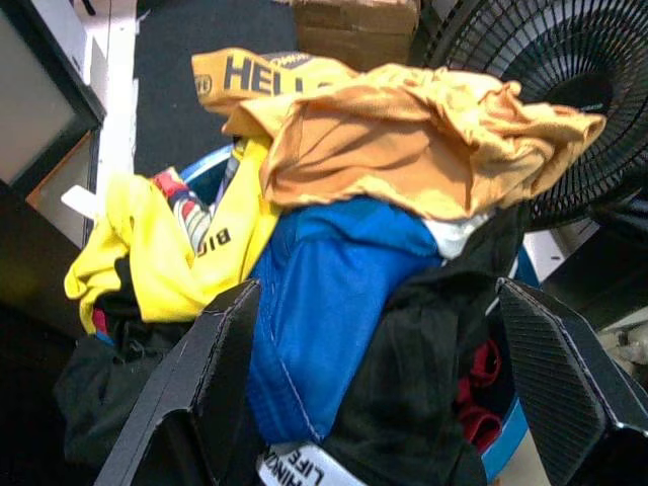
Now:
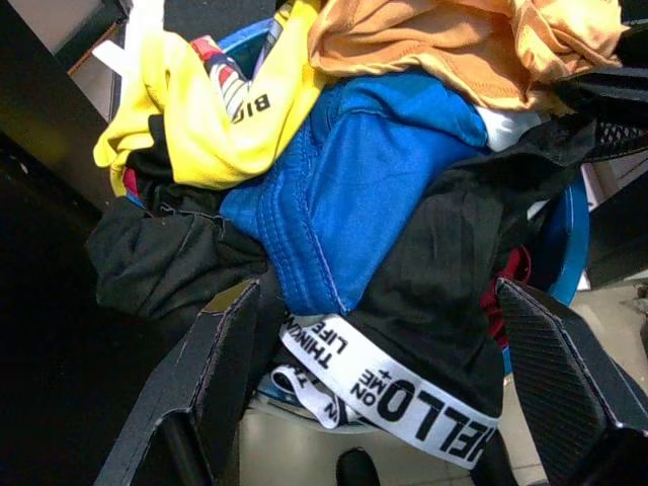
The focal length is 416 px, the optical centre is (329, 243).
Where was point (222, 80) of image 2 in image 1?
[185, 214]
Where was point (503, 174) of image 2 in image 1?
[454, 286]
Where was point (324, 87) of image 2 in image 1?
[281, 214]
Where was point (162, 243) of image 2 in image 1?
[131, 392]
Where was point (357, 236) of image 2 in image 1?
[324, 361]
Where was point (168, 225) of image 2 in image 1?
[136, 371]
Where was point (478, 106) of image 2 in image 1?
[424, 219]
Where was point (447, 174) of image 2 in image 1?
[402, 291]
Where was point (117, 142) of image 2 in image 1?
[86, 279]
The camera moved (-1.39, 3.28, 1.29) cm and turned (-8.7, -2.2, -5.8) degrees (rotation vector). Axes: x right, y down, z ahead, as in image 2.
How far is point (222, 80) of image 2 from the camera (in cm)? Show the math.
Match in image 1: (185, 214)
Lens distortion: small
Without the rotation = (185, 214) rotated by (8.7, 2.2, 5.8) degrees = (206, 136)
Shift in y = 136 - 80 = 56 px
Pixels from centre = 136 - 243 = -107 px
Depth = (focal length * move down - pixels from centre * move ahead) / shift = (416 * 3.28 - (-107) * 1.29) / 56 = (1364.48 - (-138.03)) / 56 = 1502.51 / 56 = 26.8 cm
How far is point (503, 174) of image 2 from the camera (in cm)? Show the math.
Match in image 1: (454, 286)
Lens distortion: small
Without the rotation = (454, 286) rotated by (8.7, 2.2, 5.8) degrees = (469, 236)
Shift in y = 236 - 174 = 62 px
Pixels from centre = 236 - 243 = -7 px
Depth = (focal length * move down - pixels from centre * move ahead) / shift = (416 * 3.28 - (-7) * 1.29) / 62 = (1364.48 - (-9.03)) / 62 = 1373.51 / 62 = 22.2 cm
